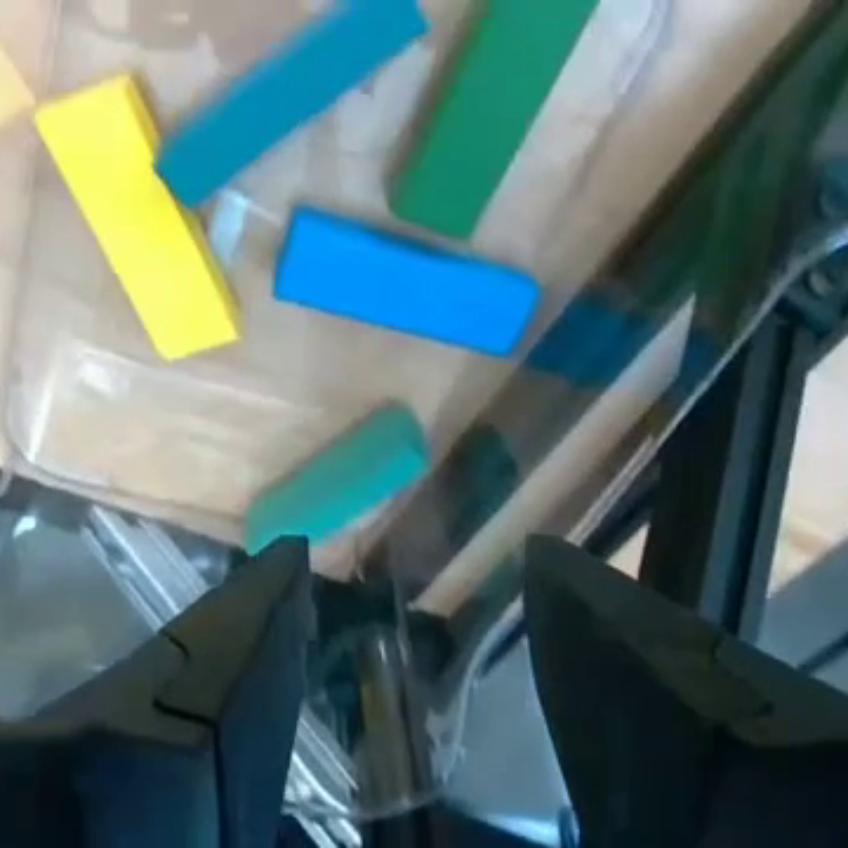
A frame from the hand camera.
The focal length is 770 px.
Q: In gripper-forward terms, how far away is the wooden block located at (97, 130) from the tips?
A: 4.4in
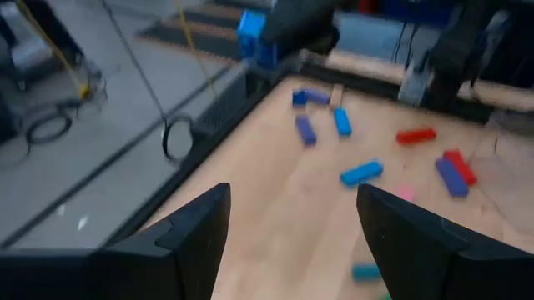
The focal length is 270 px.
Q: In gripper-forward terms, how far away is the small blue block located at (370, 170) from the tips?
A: 13.2in
